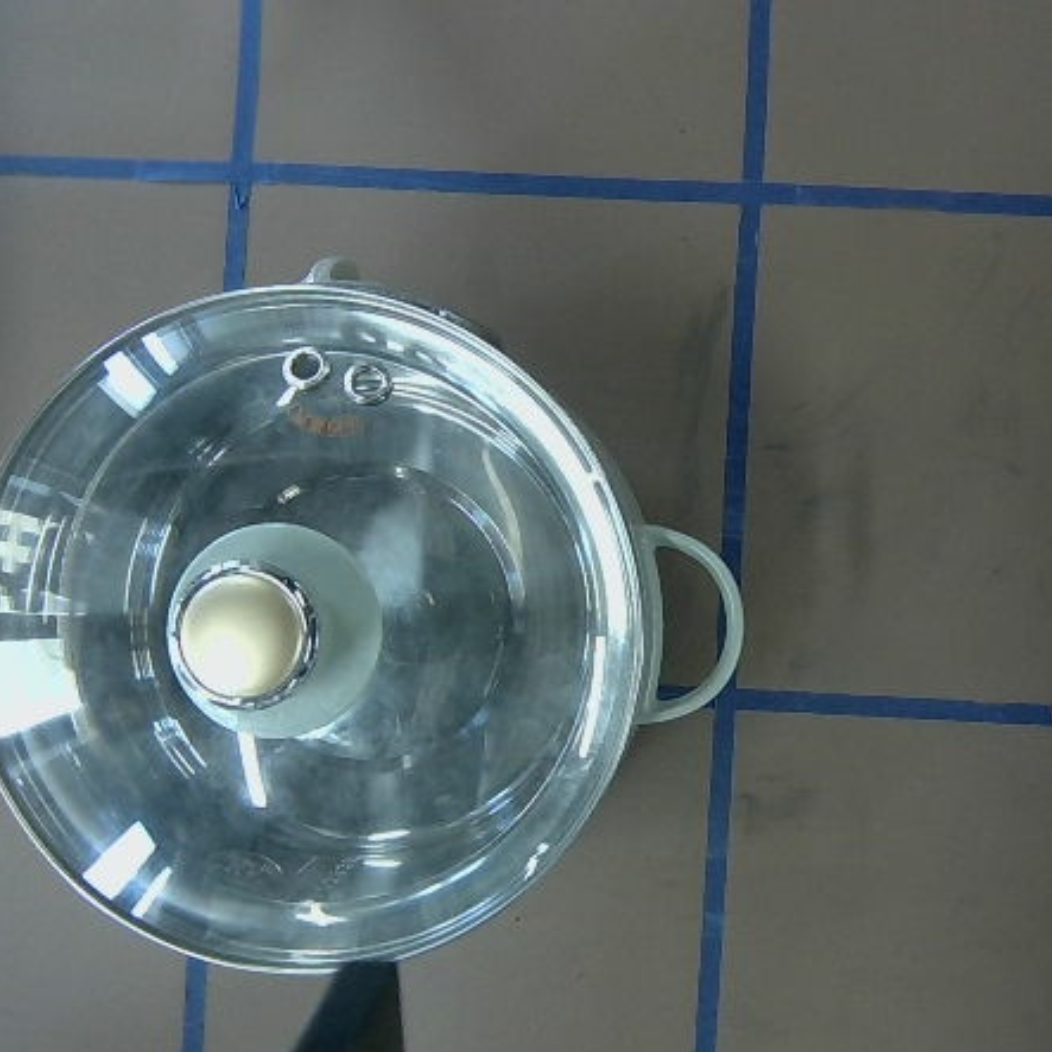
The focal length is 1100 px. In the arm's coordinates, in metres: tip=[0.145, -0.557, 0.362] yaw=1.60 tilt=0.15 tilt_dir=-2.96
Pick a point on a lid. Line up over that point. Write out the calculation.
Lid: at (300, 616)
Where the gripper would land: (694, 732)
Gap right in the picture ≈ -0.119 m
Gap up in the picture ≈ 0.057 m
Picture right, in the arm's axes = (cos(yaw), sin(yaw)) = (cos(1.60), sin(1.60)) = (-0.029, 1.000)
Picture up, in the arm's axes = (-sin(yaw), cos(yaw)) = (-1.000, -0.029)
Move = gap right × picture right + gap up × picture up = -0.119 × (-0.029, 1.000) + 0.057 × (-1.000, -0.029) = (-0.054, -0.121) m
Goal = tip + move = (0.145, -0.557) + (-0.054, -0.121) = (0.091, -0.678) m
Distance to move = √((-0.054)² + (-0.121)²) = 0.133 m
Lined up to begin with (within 0.02 m)? 0.133 ≥ 0.02, so no
